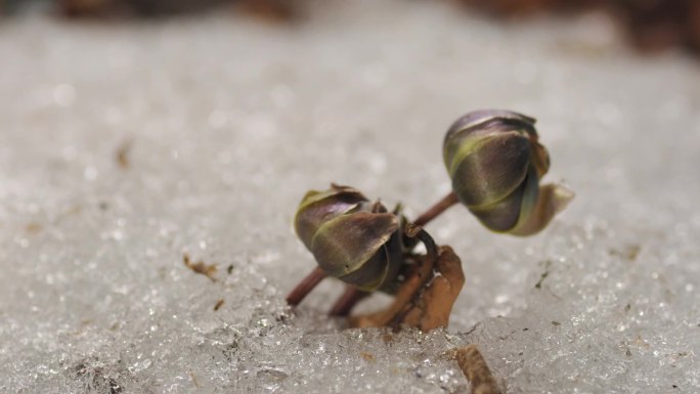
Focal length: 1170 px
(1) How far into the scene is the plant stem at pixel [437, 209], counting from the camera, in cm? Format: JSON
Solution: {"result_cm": 16.7}
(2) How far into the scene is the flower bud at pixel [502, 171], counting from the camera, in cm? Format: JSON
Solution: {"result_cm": 15.9}
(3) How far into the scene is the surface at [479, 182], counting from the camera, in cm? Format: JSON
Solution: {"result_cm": 16.1}
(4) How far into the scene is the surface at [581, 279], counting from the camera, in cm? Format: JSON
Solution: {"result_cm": 17.5}
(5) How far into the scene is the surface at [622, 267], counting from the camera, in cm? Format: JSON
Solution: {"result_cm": 18.1}
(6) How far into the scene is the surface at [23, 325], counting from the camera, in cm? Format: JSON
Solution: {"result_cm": 16.7}
